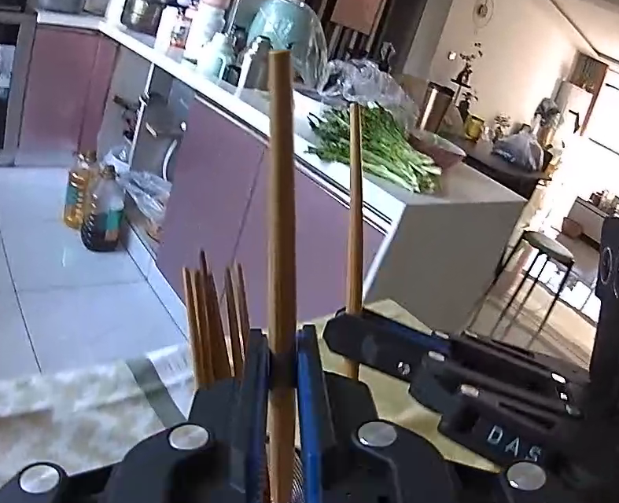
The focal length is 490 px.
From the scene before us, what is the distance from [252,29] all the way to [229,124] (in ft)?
2.271

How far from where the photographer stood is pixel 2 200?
1849mm

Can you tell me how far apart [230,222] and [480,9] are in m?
4.498

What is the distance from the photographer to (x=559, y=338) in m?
3.110

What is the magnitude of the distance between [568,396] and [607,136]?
716.2 cm

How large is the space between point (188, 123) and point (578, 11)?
534.3cm

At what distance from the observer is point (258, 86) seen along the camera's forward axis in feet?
4.748

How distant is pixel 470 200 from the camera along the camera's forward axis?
105.2 cm

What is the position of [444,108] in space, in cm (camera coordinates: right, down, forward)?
(39.0, -40.1, 130.3)

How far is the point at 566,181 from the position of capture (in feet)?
18.990

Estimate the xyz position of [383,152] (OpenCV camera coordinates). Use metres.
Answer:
(0.156, -0.205, 0.992)

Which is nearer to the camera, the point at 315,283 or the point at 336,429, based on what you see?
the point at 336,429

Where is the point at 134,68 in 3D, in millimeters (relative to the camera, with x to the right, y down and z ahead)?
(-719, -753, 1811)

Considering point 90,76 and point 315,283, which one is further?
point 90,76

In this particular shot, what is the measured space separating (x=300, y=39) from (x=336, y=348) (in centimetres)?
168.9

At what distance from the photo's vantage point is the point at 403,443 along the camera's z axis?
0.080 meters

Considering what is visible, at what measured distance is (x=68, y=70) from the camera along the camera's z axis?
204.4cm

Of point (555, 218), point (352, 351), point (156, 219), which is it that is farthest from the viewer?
point (555, 218)

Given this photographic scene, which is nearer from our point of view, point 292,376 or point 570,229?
point 292,376

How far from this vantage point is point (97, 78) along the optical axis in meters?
2.102

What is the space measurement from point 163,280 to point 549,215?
496.1 centimetres

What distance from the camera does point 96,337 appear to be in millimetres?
1434

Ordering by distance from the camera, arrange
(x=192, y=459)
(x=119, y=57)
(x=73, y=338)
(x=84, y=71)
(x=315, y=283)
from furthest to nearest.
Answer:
(x=84, y=71) → (x=119, y=57) → (x=73, y=338) → (x=315, y=283) → (x=192, y=459)
